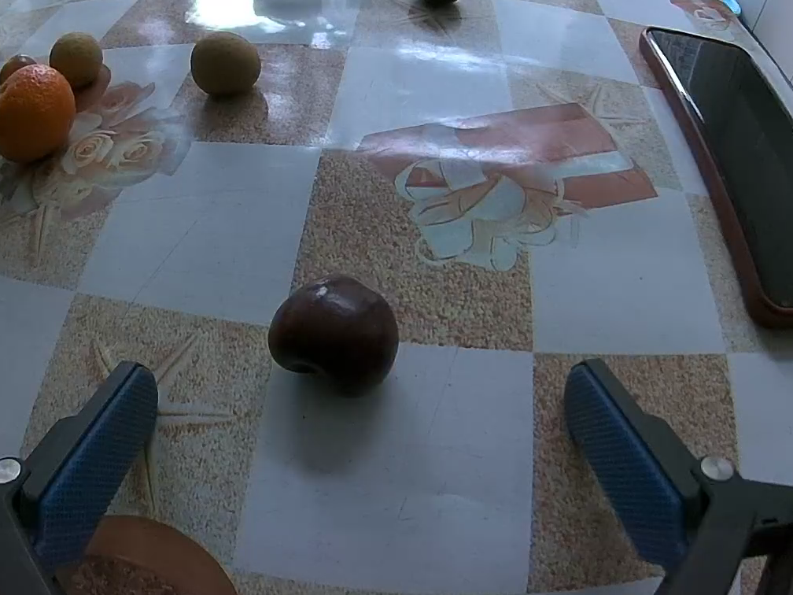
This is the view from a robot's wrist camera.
Find the distance between the phone and the camera. Use cm. approx. 13.9 cm
How wide is the dark fruit near <337, 329>, so I know how far to open the claw, in cm? approx. 2.7 cm
